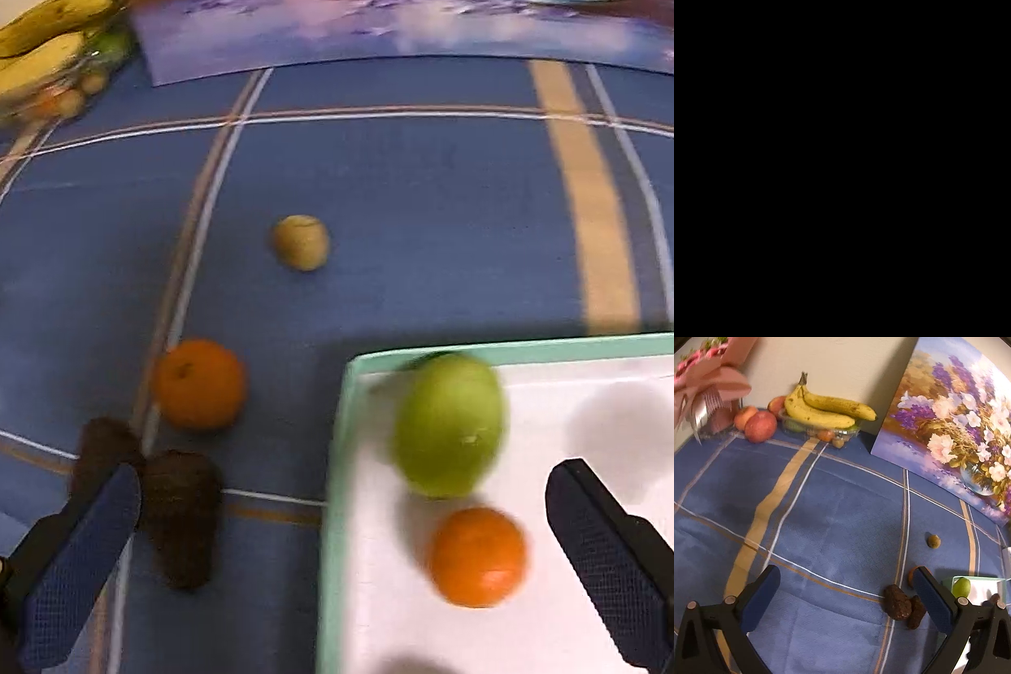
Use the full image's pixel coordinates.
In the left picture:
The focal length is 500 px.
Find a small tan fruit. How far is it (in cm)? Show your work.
Pixel: (301, 241)
Edges: (271, 246), (329, 241)
Apparent span = √((329 − 271)² + (246 − 241)²) = 58 px
Actual span ≈ 2.7 cm
Distance from the camera = focal length × actual span / apparent span = 500 × 2.7 / 58 = 23.3 cm
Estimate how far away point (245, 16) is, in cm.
30.5
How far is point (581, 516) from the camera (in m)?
0.087
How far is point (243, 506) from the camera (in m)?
0.188
